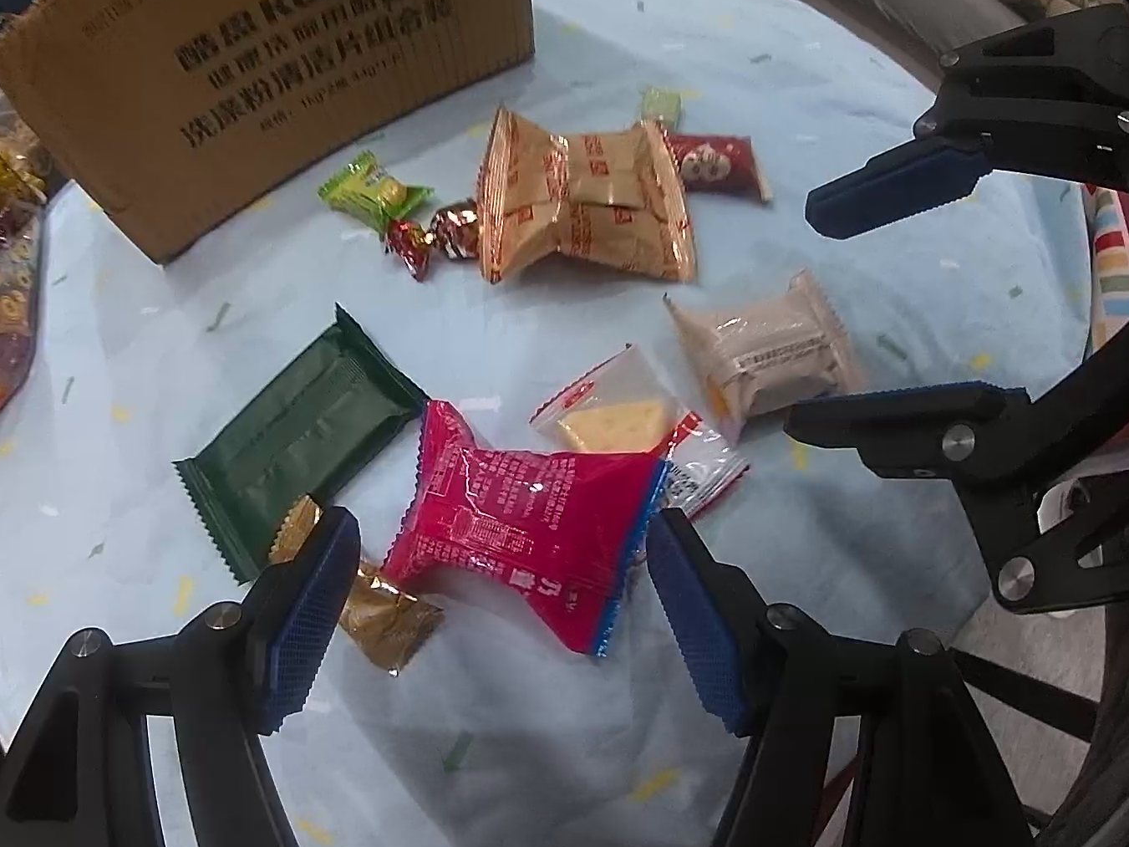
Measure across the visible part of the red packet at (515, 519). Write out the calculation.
Physical size ≈ 6.2 cm
Edge pixels: (416, 490), (633, 555)
Size in pixels = √((633 - 416)² + (555 - 490)²) = 227 px
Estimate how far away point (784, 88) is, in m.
0.22
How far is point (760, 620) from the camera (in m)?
0.07
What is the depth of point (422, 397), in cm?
16.5
